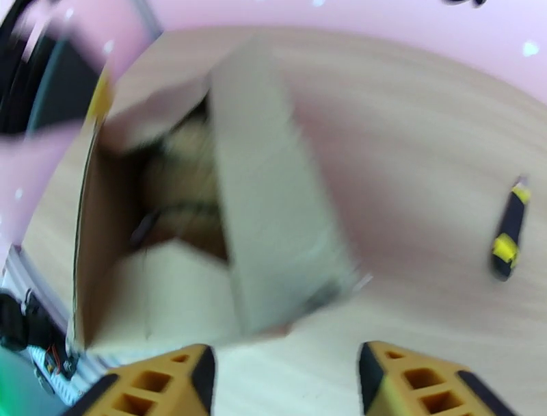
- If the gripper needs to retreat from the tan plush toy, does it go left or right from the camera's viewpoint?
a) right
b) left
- a)
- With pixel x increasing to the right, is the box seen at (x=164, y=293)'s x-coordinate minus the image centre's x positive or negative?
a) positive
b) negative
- b)
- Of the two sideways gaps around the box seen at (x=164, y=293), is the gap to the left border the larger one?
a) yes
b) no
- b)
